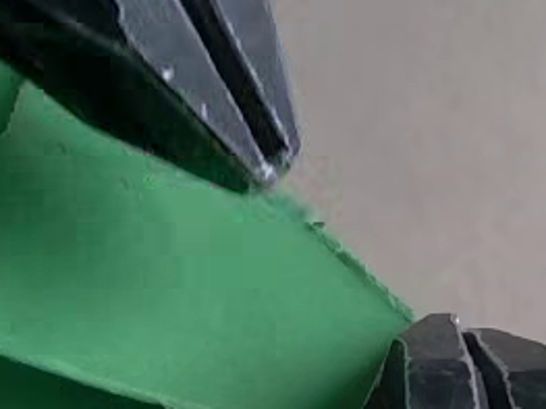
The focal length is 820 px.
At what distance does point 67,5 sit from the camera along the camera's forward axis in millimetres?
81

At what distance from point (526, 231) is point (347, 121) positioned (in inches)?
1.27

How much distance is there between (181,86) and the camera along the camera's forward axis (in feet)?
0.271

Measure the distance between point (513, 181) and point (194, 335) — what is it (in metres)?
0.052

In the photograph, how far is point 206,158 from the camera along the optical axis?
8.6 cm

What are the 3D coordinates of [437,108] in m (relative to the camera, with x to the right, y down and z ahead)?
(0.026, -0.015, 0.127)

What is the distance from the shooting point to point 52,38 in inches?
3.43

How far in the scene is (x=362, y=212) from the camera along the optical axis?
0.384 ft

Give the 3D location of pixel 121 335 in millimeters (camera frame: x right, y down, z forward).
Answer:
(-18, 16, 100)

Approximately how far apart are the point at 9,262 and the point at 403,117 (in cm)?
6.0

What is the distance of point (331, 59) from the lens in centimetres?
13.3

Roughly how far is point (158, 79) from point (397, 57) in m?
0.060

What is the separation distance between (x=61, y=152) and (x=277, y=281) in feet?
0.112

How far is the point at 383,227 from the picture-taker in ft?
0.380

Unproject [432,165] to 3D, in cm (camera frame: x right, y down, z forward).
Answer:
(2.4, -0.6, 12.1)

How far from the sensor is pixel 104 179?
11.3 centimetres

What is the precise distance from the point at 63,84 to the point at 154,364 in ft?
0.109

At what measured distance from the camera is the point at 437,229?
0.377 feet

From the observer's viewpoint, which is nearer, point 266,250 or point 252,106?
point 252,106
